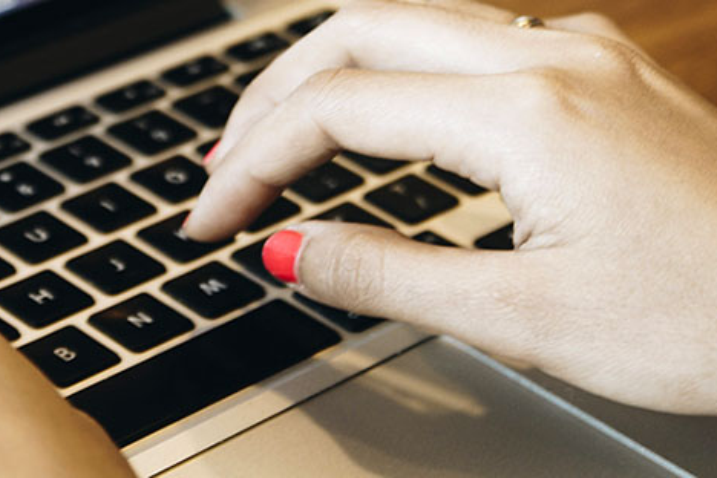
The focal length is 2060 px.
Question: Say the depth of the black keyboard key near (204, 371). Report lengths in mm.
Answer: 499 millimetres

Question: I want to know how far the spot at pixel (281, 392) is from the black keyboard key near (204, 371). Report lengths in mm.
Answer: 20 millimetres

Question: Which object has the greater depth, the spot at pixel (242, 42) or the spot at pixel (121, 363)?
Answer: The spot at pixel (242, 42)

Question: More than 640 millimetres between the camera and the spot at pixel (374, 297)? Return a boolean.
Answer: False

